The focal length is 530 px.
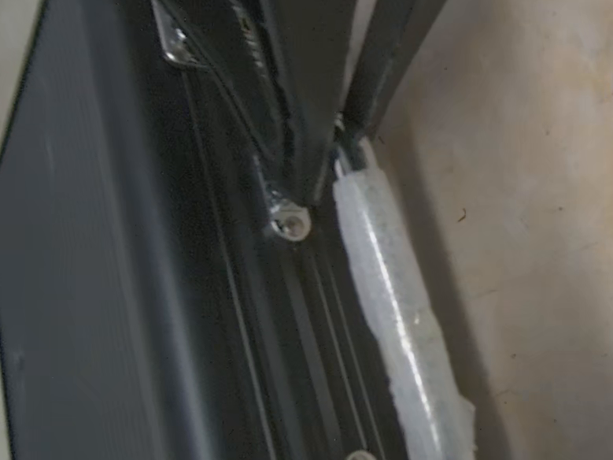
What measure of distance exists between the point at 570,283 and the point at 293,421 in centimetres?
9.2

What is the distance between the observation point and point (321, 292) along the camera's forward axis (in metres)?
0.16

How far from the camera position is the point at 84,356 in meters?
0.19

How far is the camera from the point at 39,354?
0.24 m

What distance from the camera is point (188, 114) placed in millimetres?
173

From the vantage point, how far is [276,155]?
0.473 ft

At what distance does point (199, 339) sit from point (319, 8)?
0.268 feet

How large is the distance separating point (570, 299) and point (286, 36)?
4.67 inches

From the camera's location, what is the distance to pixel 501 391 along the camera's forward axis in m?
0.18

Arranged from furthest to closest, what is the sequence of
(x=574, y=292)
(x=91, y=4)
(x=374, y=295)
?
(x=91, y=4), (x=574, y=292), (x=374, y=295)

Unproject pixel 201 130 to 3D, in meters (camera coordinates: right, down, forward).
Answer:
(-0.027, -0.027, 0.172)

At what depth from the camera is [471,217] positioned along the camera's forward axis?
188 millimetres

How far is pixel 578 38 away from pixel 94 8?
5.88 inches

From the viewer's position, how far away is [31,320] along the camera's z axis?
25.1cm

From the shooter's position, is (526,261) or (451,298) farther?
(451,298)

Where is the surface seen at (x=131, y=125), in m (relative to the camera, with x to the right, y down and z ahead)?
(-0.043, -0.027, 0.167)

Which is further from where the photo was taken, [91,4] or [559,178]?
[91,4]

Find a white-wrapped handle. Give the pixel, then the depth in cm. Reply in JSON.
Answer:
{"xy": [401, 317], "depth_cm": 13.2}
